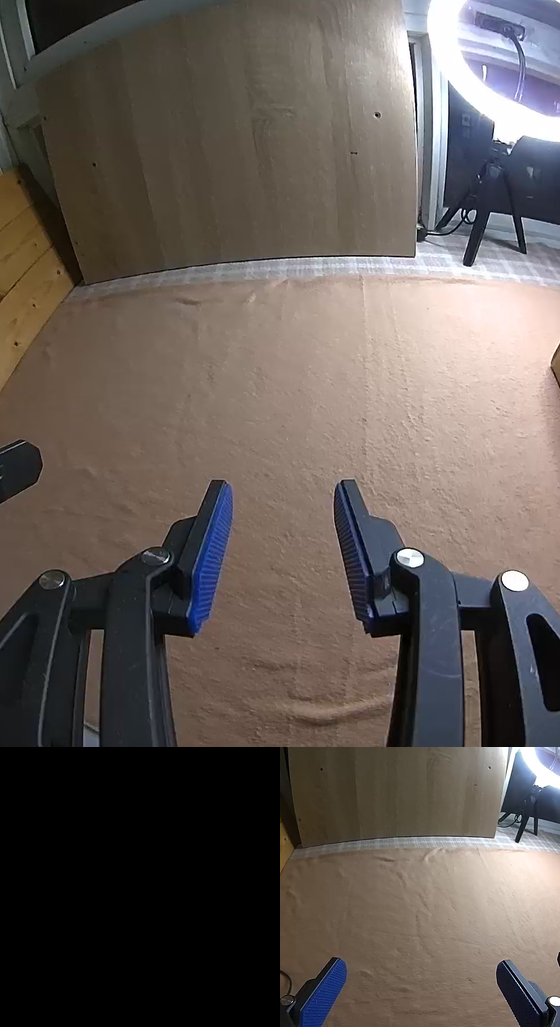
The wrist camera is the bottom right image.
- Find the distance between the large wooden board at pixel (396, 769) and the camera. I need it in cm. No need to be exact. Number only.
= 39
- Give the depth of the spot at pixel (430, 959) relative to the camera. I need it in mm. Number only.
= 276
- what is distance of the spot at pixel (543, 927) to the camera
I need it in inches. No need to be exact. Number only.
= 13
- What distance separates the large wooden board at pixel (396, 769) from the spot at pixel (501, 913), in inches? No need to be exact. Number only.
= 16
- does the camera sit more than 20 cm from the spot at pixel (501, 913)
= Yes.
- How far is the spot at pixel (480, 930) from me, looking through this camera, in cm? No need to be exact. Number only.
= 32
